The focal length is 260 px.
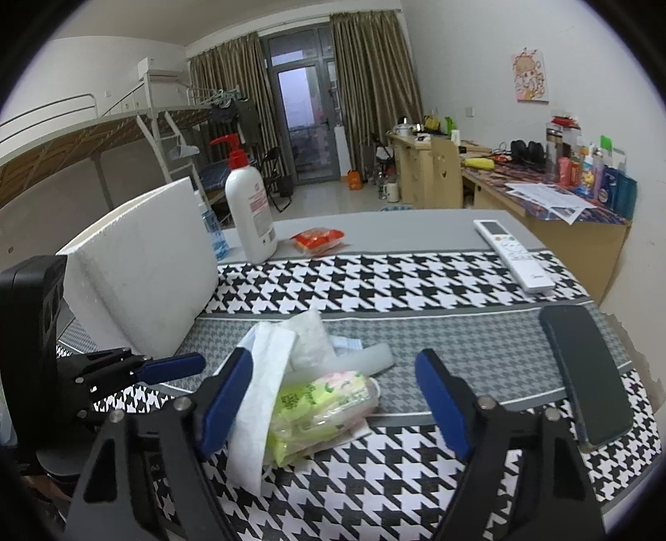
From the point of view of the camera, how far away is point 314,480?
0.129m

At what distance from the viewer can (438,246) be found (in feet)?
1.106

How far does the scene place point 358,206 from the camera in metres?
2.574

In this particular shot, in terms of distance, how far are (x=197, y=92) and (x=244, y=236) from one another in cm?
412.0

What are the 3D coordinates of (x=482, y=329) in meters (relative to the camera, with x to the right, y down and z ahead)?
(0.140, 0.043, 0.208)

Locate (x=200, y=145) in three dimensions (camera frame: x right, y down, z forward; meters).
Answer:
(-2.033, -2.120, 3.112)

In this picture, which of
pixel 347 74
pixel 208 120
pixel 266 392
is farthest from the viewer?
pixel 208 120

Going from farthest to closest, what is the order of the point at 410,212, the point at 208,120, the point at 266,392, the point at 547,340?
the point at 208,120, the point at 410,212, the point at 547,340, the point at 266,392

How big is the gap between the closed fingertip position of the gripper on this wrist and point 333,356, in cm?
6.7

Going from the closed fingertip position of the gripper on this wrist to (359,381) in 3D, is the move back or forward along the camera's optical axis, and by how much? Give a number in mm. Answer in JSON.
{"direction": "forward", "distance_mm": 23}

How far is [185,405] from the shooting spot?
0.070 meters

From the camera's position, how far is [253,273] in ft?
1.146

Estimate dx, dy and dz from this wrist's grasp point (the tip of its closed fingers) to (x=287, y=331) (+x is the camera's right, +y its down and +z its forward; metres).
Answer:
(-0.030, -0.006, 0.028)

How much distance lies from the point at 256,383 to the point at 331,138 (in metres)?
3.795

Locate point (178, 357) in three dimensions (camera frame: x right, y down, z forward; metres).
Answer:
(-0.117, 0.056, 0.162)

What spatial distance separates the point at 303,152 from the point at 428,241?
3676mm

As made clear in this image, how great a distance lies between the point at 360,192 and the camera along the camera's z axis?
117.63 inches

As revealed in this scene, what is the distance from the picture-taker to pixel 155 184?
92.93 inches

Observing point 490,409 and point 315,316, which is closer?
point 490,409

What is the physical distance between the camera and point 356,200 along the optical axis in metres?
2.736

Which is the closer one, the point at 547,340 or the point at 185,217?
the point at 547,340

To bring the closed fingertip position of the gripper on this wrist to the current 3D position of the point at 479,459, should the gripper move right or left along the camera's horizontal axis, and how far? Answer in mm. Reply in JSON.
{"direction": "right", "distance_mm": 38}

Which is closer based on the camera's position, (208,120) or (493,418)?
(493,418)

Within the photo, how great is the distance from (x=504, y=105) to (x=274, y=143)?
3056 mm

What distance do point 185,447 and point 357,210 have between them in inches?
101.05

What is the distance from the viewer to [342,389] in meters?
0.150

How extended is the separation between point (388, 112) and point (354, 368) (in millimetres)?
3627
